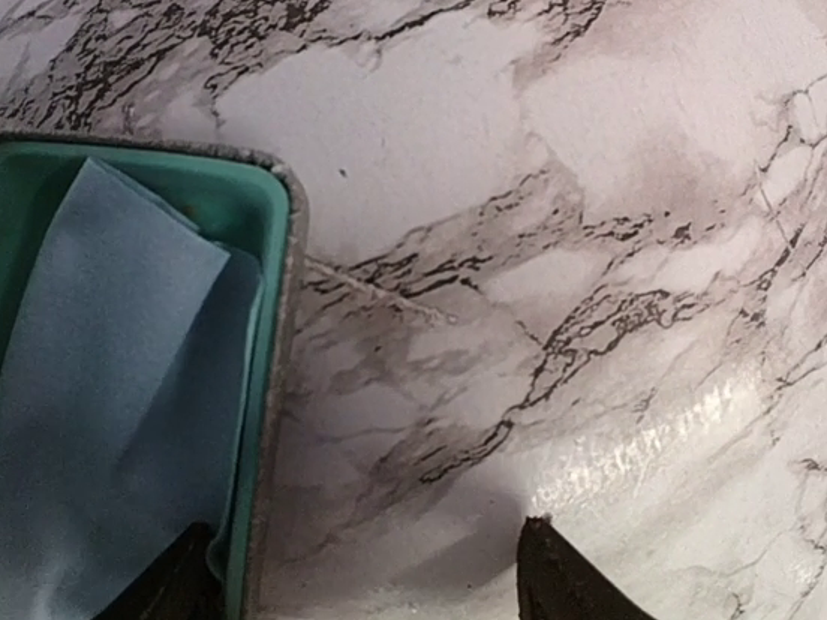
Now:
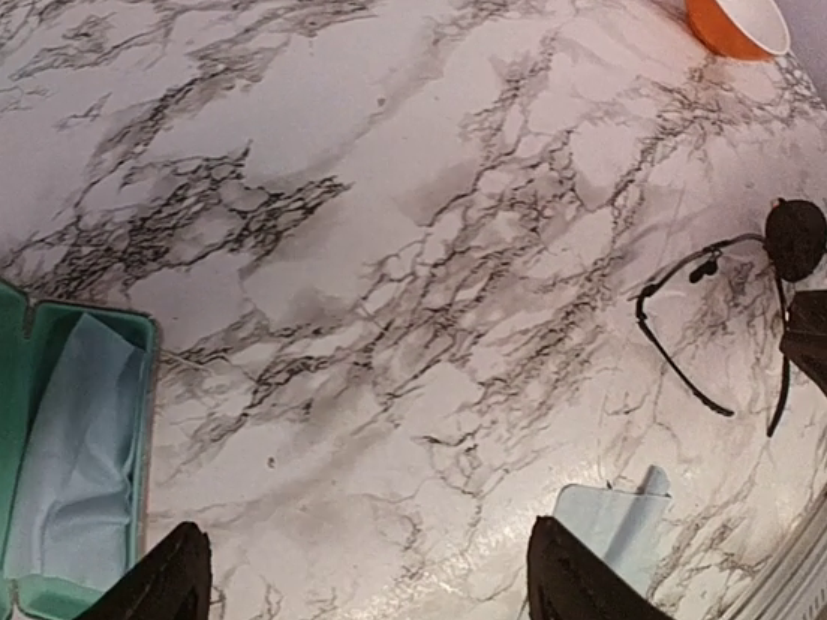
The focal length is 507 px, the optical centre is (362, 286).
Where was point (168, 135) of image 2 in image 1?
out of view
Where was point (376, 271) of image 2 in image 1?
[781, 118]
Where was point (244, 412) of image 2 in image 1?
[508, 418]
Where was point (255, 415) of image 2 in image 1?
[530, 425]
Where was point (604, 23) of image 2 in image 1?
out of view
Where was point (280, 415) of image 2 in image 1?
[585, 426]
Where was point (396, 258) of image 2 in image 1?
[805, 98]
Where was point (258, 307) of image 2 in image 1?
[560, 160]
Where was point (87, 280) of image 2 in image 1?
[119, 85]
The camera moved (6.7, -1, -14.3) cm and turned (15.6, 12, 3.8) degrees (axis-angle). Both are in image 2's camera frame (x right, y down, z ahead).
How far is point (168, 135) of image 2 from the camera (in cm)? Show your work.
Match in image 1: out of view, so can't triangulate
Estimated depth ≈ 25.0 cm
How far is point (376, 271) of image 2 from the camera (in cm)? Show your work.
Match in image 1: (781, 118)
Lens distortion: too large to triangulate
Estimated depth ≈ 25.4 cm
